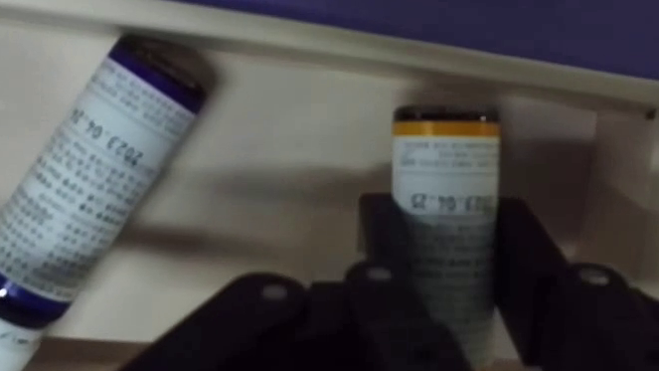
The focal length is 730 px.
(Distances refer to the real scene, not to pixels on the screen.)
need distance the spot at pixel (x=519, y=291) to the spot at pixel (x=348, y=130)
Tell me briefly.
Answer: About 2.4 in, straight-line.
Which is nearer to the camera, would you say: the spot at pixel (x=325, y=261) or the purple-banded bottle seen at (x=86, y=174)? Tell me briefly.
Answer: Pretty sure it's the purple-banded bottle seen at (x=86, y=174).
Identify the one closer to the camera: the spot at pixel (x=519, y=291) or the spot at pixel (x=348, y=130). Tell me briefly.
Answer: Pretty sure it's the spot at pixel (x=519, y=291).
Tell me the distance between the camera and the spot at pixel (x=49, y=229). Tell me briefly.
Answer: About 6.0 in from the camera.
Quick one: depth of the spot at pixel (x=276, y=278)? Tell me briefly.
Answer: Its depth is about 4.9 in.
